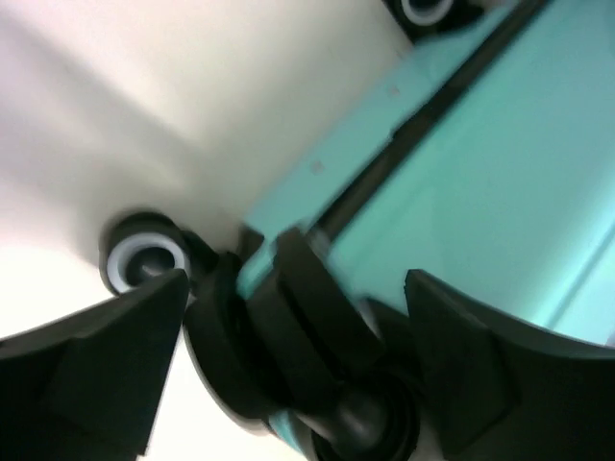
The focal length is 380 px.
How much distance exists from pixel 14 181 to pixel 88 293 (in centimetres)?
8.4

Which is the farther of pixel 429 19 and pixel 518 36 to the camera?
pixel 429 19

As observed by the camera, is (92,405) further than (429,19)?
No

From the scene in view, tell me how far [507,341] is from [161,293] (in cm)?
10.2

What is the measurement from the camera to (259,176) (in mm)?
302

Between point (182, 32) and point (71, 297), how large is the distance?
193mm

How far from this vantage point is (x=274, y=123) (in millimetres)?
298

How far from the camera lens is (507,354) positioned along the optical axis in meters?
0.07

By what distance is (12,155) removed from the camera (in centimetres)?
21.8

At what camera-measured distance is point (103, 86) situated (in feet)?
0.76

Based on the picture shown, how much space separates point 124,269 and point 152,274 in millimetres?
17

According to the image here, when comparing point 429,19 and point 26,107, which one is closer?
point 26,107

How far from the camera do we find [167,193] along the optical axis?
0.27m

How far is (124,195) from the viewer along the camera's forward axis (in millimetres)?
254

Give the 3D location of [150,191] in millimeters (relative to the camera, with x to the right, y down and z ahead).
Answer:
(-112, -31, 262)

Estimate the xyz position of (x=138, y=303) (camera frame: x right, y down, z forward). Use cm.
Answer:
(-4.9, 1.9, 10.7)

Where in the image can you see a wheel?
[144, 264]

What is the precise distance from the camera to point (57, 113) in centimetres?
22.4
